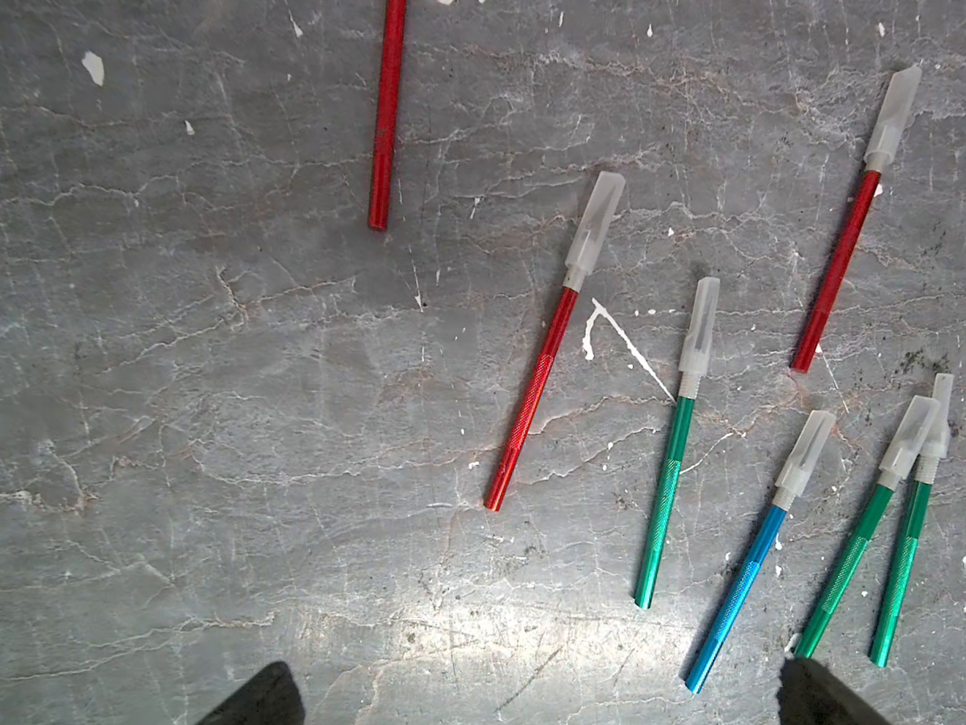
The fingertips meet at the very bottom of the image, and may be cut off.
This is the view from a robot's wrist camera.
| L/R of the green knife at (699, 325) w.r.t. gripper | right |
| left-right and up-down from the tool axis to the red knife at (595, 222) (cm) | 2 right / 6 up |
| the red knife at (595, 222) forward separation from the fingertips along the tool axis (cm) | 16 |
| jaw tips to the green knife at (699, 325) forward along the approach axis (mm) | 150 |
